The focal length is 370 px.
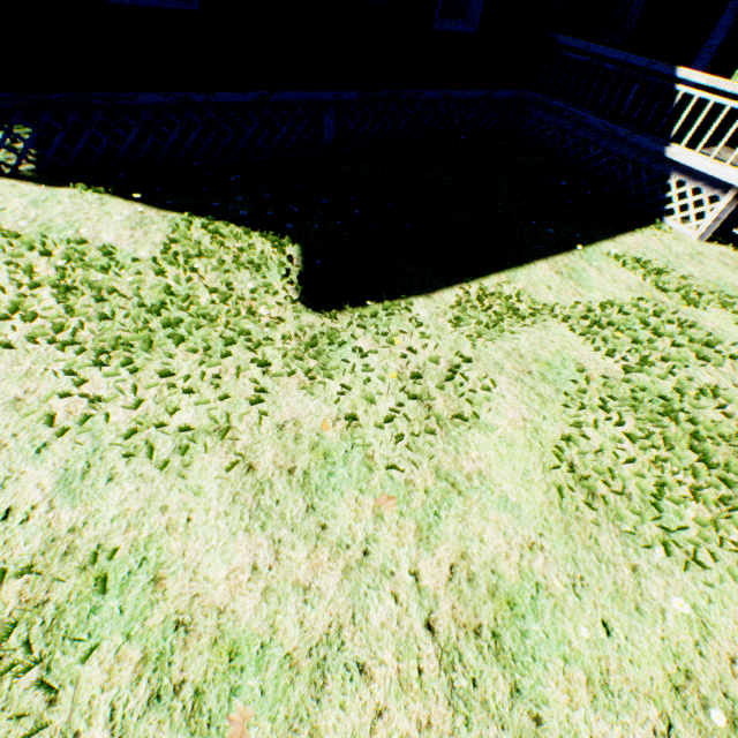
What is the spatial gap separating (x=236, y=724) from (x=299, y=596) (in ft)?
1.93

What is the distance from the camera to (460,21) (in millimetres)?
9164

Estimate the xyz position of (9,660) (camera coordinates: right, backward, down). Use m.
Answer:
(-1.79, -1.84, 1.45)

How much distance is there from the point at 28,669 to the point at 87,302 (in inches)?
112

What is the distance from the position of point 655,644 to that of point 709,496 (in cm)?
134

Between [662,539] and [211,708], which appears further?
[662,539]

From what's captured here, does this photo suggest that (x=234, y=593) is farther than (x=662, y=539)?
No

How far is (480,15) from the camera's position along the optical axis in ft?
22.2

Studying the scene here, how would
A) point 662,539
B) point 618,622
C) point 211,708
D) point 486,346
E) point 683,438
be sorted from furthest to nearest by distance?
point 486,346, point 683,438, point 662,539, point 618,622, point 211,708

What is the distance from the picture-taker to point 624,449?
10.0ft

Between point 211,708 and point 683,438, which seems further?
point 683,438

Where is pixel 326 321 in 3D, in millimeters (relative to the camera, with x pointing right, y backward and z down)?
(-444, -3895, -505)

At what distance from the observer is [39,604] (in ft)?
6.56

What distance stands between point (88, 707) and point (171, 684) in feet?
1.19

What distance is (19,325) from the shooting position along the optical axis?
3199mm

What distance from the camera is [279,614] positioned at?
6.88ft

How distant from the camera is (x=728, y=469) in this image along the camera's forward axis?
3.05 meters

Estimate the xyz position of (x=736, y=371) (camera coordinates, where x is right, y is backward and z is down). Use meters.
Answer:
(3.92, -3.94, 0.03)

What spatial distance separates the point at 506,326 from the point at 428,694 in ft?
11.7

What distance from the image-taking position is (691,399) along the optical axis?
11.7 ft

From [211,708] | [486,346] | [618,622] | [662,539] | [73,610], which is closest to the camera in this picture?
[211,708]

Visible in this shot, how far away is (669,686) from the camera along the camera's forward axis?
2.12 m

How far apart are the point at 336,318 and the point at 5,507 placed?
2.89 meters
